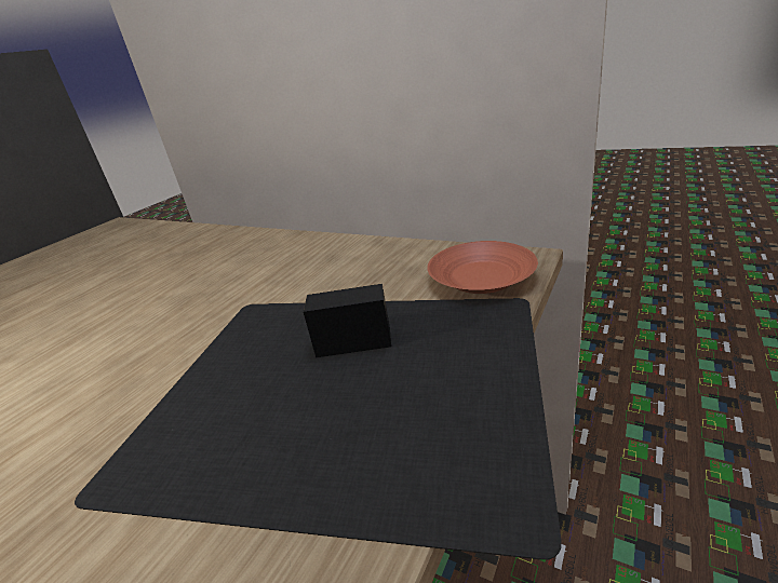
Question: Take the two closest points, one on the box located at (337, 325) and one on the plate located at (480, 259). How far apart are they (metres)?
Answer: 0.09 m

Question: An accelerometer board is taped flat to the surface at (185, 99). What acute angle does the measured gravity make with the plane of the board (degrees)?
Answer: 0°

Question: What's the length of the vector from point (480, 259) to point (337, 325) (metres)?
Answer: 0.26 m

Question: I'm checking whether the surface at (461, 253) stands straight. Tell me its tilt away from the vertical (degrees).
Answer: 56°

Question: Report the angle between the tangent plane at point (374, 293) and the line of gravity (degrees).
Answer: 90°

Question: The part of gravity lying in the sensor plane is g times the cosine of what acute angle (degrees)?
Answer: 29°

